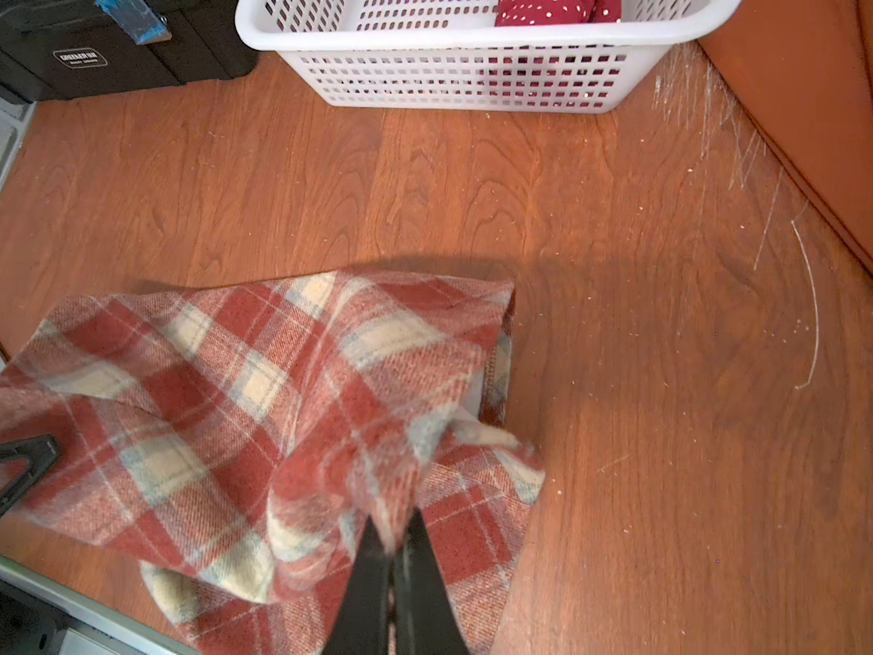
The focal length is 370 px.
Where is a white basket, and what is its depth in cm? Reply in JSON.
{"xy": [379, 53], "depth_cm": 28.2}
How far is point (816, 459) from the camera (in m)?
0.241
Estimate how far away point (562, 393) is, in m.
0.281
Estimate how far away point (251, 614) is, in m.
0.279
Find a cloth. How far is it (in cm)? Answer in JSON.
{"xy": [252, 415], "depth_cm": 31.9}
